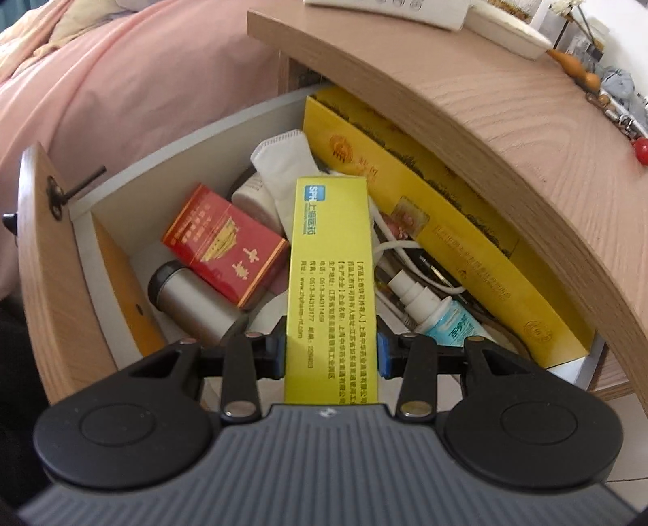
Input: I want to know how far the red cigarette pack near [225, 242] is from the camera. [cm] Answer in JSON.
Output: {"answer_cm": 20.2}
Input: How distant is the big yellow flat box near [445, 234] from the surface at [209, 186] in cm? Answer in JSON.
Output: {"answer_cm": 18.4}
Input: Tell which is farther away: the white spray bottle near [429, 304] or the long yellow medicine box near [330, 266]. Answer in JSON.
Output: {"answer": "white spray bottle"}
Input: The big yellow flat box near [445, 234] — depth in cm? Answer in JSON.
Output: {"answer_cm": 19.5}
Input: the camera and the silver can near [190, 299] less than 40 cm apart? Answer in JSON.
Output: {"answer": true}
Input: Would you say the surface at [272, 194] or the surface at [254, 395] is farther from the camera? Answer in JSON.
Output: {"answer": "surface at [272, 194]"}
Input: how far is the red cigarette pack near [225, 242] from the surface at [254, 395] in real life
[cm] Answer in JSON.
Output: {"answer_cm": 15.6}
